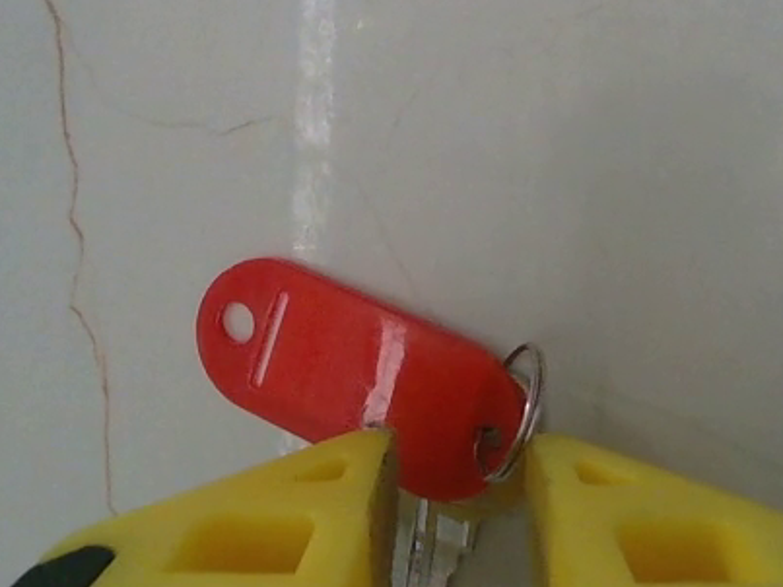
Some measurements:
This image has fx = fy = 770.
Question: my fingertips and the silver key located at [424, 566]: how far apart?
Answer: 20 mm.

